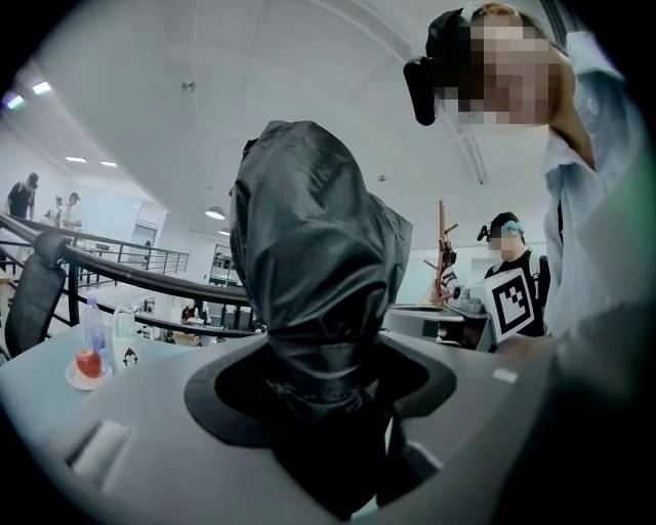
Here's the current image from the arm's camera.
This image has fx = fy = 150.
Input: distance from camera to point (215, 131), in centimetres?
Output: around 213 centimetres
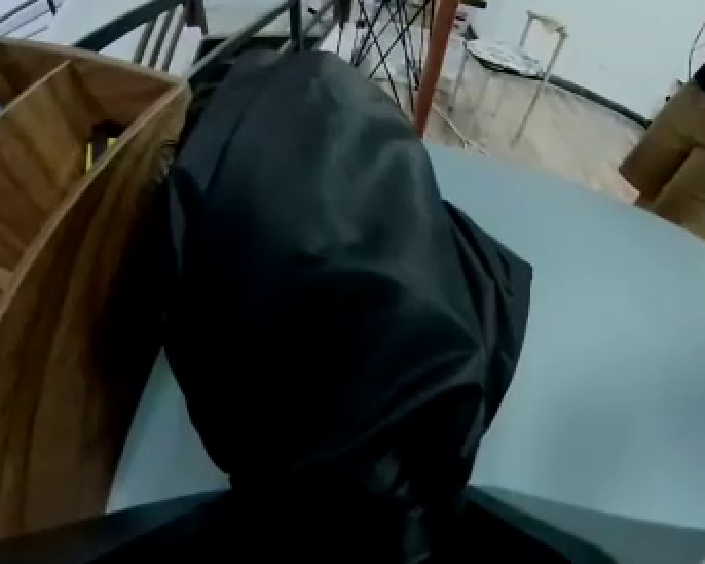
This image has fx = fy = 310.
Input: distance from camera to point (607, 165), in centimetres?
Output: around 193 centimetres
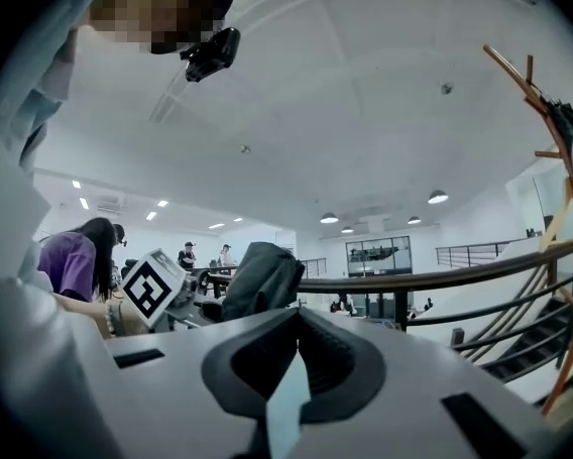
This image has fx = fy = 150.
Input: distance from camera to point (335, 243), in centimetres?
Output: around 717 centimetres
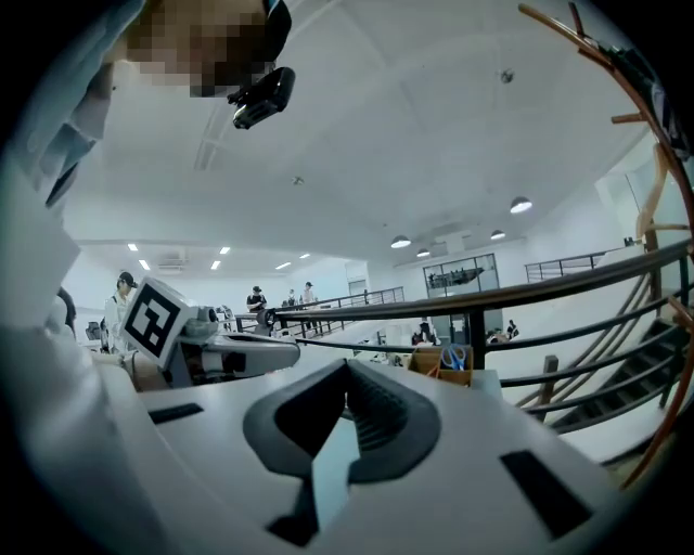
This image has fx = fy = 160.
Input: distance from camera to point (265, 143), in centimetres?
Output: around 205 centimetres
